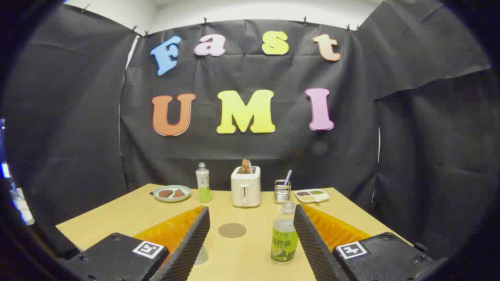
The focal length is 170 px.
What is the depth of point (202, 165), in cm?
75.8
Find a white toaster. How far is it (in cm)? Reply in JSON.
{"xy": [246, 188], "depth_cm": 71.6}
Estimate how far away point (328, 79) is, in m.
1.002
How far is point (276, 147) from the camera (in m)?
1.006
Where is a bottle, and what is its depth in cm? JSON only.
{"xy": [284, 240], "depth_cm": 31.7}
